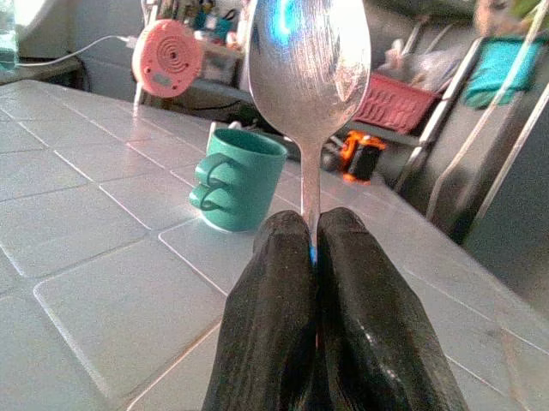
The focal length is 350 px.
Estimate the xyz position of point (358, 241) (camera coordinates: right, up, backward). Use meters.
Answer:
(0.018, -0.009, -0.075)

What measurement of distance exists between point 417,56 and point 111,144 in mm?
850

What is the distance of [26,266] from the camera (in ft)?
0.765

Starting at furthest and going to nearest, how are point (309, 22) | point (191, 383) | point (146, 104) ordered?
point (146, 104)
point (191, 383)
point (309, 22)

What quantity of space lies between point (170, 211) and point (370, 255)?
317 mm

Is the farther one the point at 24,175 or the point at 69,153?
the point at 69,153

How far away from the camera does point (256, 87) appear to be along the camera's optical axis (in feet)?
0.379

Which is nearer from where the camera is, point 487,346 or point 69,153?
point 487,346

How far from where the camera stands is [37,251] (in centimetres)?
25.0

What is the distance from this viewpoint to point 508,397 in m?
0.264

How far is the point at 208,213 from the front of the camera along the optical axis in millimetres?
346

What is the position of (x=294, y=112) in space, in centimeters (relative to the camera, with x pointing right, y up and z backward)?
(0.6, 2.9, -11.4)

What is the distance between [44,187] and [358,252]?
1.159 feet

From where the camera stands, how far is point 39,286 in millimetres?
222

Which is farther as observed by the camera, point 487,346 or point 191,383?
point 487,346

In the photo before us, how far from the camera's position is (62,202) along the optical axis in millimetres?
316

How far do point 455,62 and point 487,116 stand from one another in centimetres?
17.9

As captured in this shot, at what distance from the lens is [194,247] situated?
1.035 ft

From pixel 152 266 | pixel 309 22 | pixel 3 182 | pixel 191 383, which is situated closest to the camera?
pixel 309 22

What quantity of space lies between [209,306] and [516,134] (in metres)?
0.842

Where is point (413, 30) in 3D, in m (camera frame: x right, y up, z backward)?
(0.439, 0.542, -1.110)

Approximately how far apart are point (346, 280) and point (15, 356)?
0.196m

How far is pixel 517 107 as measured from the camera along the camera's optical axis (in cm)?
78.3
